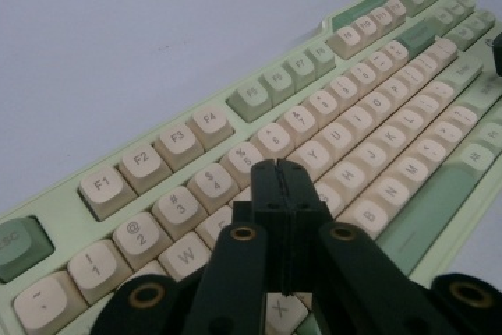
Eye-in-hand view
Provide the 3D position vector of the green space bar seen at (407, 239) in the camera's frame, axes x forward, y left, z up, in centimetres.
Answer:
(13.1, -7.1, -3.1)
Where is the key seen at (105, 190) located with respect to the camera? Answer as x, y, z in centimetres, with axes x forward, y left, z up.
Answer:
(12.5, 5.7, -0.9)
